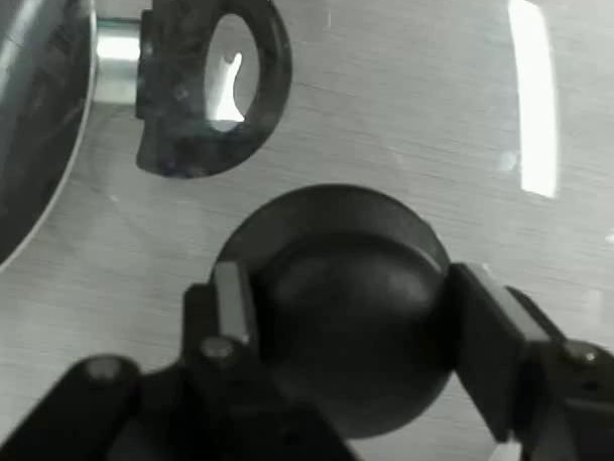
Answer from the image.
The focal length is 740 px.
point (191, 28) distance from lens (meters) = 0.20
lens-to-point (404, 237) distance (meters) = 0.16
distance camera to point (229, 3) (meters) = 0.20
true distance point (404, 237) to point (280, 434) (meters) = 0.07
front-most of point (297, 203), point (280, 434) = point (280, 434)
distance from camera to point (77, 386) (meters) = 0.11
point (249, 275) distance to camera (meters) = 0.16
